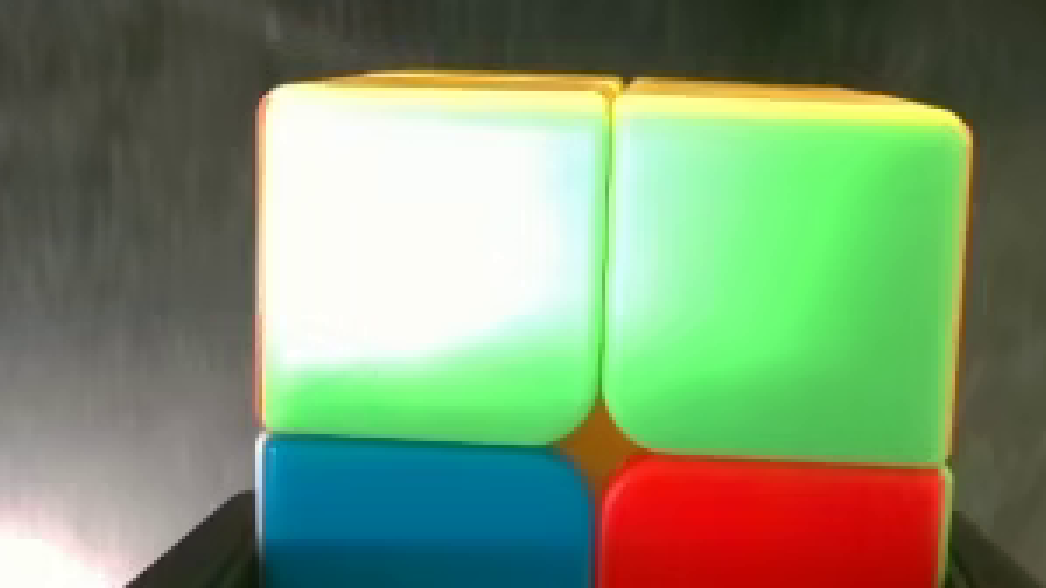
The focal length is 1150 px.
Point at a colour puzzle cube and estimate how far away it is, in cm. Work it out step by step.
Pixel: (613, 278)
Edge pixels: (261, 404), (949, 443)
Size in pixels = √((949 − 261)² + (443 − 404)²) = 689 px
True size ≈ 4.9 cm
Distance from the camera = focal length × true size ÷ size in pixels = 1150 × 4.9 ÷ 689 = 8.2 cm
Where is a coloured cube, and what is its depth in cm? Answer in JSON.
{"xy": [767, 568], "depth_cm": 8.0}
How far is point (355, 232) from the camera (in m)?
0.08
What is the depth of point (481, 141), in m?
0.08
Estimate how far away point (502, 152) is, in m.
0.08
